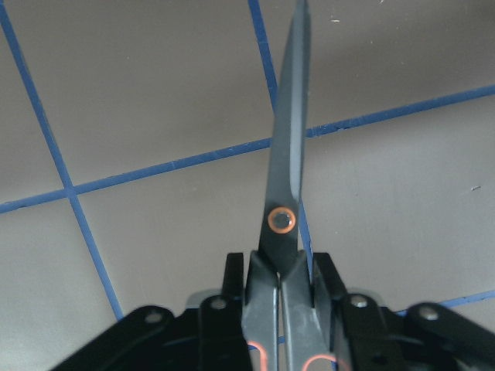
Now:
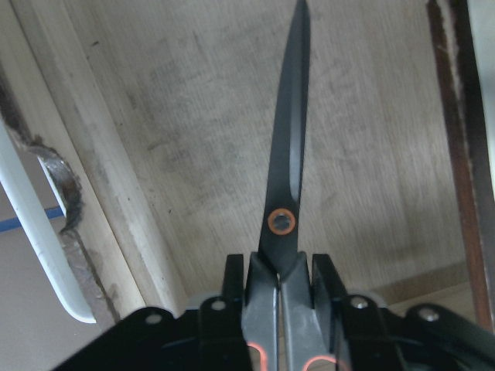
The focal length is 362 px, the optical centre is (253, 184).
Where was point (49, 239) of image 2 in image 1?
out of view
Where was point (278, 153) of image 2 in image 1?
moved
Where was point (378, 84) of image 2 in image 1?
out of view
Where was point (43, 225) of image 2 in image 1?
out of view
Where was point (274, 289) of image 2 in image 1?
moved
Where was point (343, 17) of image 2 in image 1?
out of view
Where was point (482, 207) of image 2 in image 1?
out of view
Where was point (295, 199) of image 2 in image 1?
moved
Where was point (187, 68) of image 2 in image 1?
out of view
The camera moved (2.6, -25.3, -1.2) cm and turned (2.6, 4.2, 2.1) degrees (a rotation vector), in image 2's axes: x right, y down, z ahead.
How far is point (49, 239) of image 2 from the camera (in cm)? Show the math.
Same point in image 1: out of view, so can't triangulate
Depth by eye ≈ 20.2 cm
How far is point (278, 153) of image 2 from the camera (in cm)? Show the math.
Same point in image 1: it moved, so can't triangulate
Depth by eye ≈ 14.2 cm
